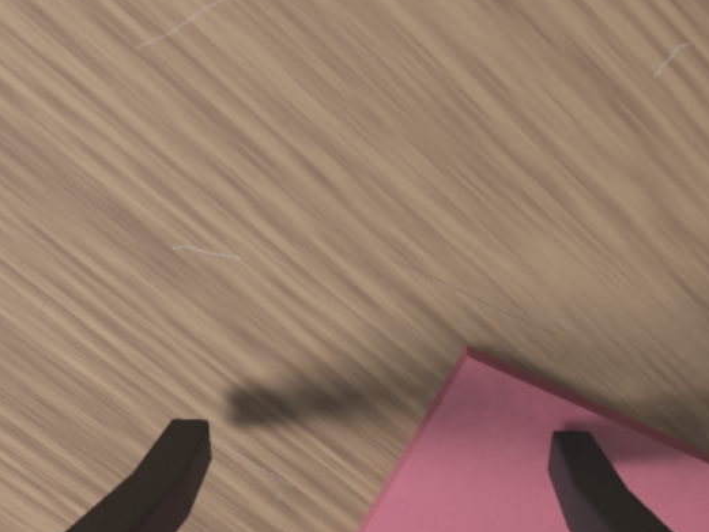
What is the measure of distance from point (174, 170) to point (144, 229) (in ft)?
0.046

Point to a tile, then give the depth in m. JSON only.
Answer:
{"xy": [509, 510], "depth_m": 0.139}

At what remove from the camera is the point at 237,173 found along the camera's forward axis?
12.1cm

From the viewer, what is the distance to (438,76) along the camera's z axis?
111 mm

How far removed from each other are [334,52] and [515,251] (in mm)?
50

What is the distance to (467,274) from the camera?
125 mm

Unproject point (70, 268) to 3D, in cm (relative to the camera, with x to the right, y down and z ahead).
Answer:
(-5.8, 0.1, 13.2)

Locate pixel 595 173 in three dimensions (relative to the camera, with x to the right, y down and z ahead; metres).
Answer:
(0.044, -0.017, 0.115)

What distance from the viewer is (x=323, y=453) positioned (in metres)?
0.143

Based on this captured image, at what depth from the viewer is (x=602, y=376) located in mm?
130

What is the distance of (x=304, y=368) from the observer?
13.6 cm

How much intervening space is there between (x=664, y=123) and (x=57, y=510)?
0.158 m

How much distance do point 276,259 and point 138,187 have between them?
0.030 meters

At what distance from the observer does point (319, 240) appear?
0.125 meters

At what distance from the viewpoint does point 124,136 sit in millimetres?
121

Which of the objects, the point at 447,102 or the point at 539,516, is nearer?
the point at 447,102
